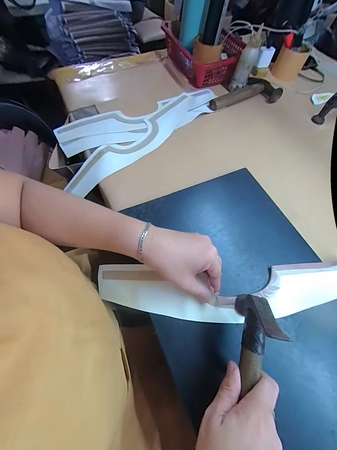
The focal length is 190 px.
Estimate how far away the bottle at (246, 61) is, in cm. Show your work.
Edges: (262, 23), (237, 89)
Real size ≈ 18.5 cm
Size in pixels = √((262 − 237)² + (89 − 23)²) = 71 px
Distance = focal length × real size / size in pixels = 190 × 18.5 / 71 = 49.5 cm
